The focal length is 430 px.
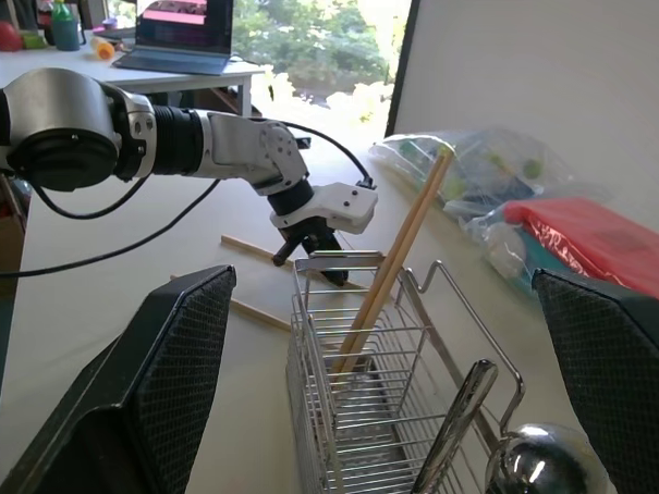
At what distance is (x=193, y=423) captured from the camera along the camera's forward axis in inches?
2.91

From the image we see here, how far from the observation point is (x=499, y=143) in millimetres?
810

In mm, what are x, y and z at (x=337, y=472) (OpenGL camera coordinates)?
(3, -101, -191)

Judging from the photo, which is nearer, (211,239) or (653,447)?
(653,447)

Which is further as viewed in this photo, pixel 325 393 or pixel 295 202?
pixel 295 202

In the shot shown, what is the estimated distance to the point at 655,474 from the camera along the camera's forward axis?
0.066m

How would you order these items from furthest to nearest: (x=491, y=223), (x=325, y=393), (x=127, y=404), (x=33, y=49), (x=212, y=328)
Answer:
(x=33, y=49)
(x=491, y=223)
(x=325, y=393)
(x=212, y=328)
(x=127, y=404)

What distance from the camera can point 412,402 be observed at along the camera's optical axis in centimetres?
38.7

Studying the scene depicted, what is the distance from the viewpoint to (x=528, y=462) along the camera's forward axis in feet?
0.625

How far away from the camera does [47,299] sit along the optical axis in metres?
0.441

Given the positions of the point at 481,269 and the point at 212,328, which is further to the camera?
the point at 481,269

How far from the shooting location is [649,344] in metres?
0.066

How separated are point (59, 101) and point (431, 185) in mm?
264

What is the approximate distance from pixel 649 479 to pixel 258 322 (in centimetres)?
40.0

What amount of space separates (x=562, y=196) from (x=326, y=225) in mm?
459

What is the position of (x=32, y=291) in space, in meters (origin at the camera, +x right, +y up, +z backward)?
(-0.319, -0.047, -0.449)

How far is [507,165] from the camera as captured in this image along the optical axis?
749mm

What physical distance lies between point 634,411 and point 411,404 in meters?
0.336

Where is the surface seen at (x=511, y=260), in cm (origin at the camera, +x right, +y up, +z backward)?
(21.9, -1.6, -51.9)

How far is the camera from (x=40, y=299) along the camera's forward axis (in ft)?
1.444

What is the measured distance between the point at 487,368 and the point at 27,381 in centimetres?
37.4

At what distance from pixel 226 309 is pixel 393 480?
28.7 cm

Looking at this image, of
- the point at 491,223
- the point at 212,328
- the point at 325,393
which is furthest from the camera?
the point at 491,223
